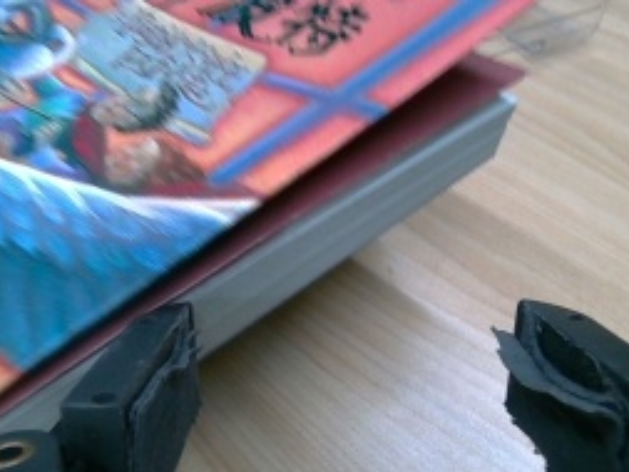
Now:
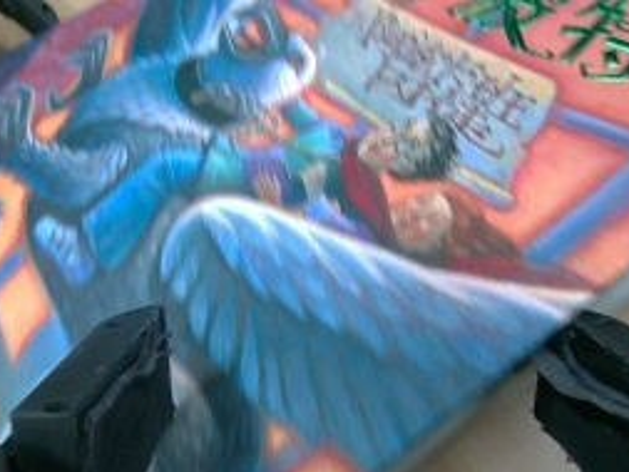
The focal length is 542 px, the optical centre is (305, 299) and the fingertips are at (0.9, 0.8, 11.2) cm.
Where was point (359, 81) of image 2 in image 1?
[108, 60]
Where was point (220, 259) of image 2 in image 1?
out of view
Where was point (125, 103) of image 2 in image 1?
out of view
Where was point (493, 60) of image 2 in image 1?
[223, 44]
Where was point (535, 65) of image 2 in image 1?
[255, 46]
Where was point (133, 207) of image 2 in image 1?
out of view
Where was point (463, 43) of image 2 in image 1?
[203, 32]
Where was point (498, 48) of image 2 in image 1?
[230, 35]
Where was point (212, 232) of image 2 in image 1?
out of view
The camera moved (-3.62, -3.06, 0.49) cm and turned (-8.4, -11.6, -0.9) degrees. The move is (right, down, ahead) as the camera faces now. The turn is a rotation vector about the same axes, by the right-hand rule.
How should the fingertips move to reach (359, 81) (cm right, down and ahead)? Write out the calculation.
Match in image 1: (108, 60)
Lens distortion: small
With the camera's turn undone = (108, 60) rotated by (8.4, 11.6, 0.9) degrees = (219, -29)
Parallax in x = 219 − 359 = -140 px
Pixels from centre = 219 − 305 = -86 px
Depth = (focal length × move right − pixels from centre × move ahead) ÷ parallax = (542 × (-3.62) − (-86) × 0.49) ÷ (-140) = (-1962.04 − (-42.14)) ÷ (-140) = -1919.9 ÷ (-140) = 13.7 cm
Right of the camera = (x − centre x) × depth ÷ focal length = (359 − 305) × 13.7 ÷ 542 = 1.4 cm
Down from the camera = (y − centre y) × depth ÷ focal length = (81 − 299) × 13.7 ÷ 542 = -5.5 cm
From the fingertips = (right, down, depth) − fingertips = (1.4, -5.5, 13.7) − (0.9, 0.8, 11.2) = (0.5, -6.3, 2.5) cm
Between the fingers? no
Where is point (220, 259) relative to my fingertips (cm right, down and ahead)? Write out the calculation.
Match in image 1: out of view, so can't triangulate
Estimated depth ≈ 11.8 cm
Right of the camera = (x − centre x) × depth ÷ focal length = (220 − 305) × 11.8 ÷ 542 = -1.9 cm
Down from the camera = (y − centre y) × depth ÷ focal length = (259 − 299) × 11.8 ÷ 542 = -0.9 cm
From the fingertips = (right, down, depth) − fingertips = (-1.9, -0.9, 11.8) − (0.9, 0.8, 11.2) = (-2.8, -1.7, 0.6) cm
Between the fingers? maybe
